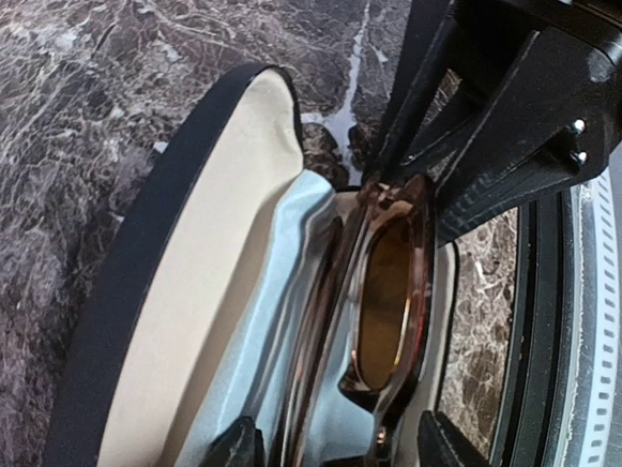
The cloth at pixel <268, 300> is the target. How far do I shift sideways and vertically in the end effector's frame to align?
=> Left 0.020 meters, up 0.033 meters
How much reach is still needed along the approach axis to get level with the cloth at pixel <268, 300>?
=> 0.017 meters
